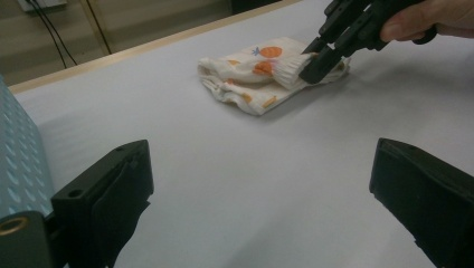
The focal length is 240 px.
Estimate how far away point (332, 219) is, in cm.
16.0
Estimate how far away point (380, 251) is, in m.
0.142
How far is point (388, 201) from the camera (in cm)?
8.7
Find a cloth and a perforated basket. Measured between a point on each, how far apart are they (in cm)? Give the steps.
Cloth: at (250, 78), depth ≈ 25.5 cm
Perforated basket: at (27, 192), depth ≈ 13.9 cm
Gap in the image plane ≈ 16.4 cm
Depth gap = 25.5 - 13.9 = 11.6 cm
Distance = √(gap in the image plane² + depth gap²) = √(16.4² + 11.6²) = 20.1 cm
